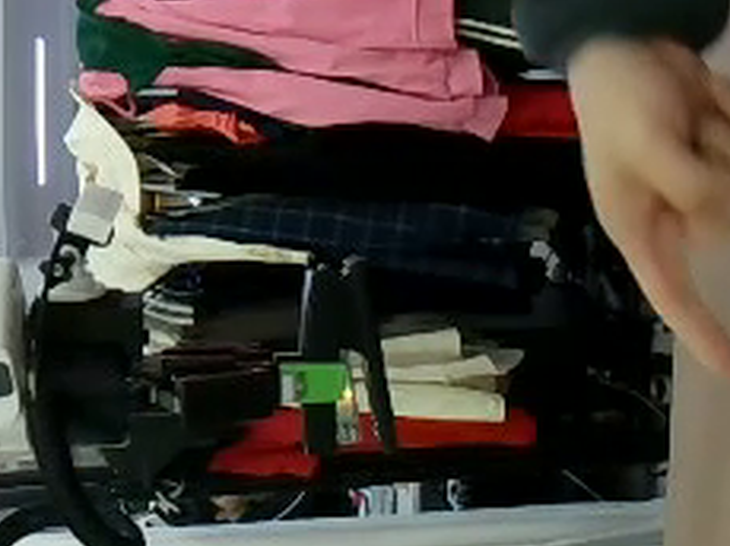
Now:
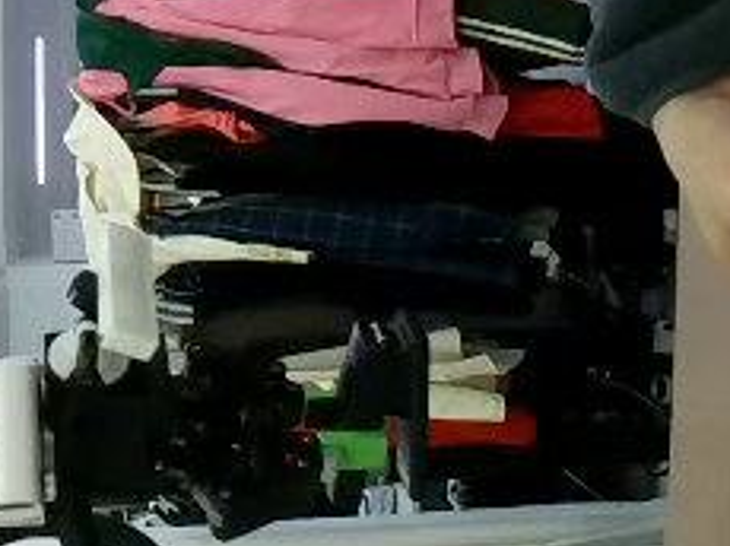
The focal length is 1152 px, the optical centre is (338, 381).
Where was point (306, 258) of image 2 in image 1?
[305, 259]
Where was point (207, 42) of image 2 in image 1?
[207, 43]
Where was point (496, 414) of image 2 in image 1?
[495, 414]
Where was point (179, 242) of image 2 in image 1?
[179, 243]
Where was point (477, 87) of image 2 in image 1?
[476, 88]
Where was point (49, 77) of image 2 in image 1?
[49, 79]
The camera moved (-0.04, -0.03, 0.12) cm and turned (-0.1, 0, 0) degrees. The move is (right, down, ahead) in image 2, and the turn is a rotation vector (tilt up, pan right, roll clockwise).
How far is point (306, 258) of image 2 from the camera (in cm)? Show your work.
In image 1: (305, 259)
Lens distortion: small
With the camera's turn undone = (305, 259) rotated by (0.1, 0, 0) degrees = (305, 257)
Disparity in x = 305 - 306 = -1 px, too small to triangulate
Estimated depth ≈ 193.8 cm
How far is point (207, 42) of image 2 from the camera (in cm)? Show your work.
In image 1: (207, 43)
Lens distortion: too large to triangulate
Estimated depth ≈ 180.1 cm
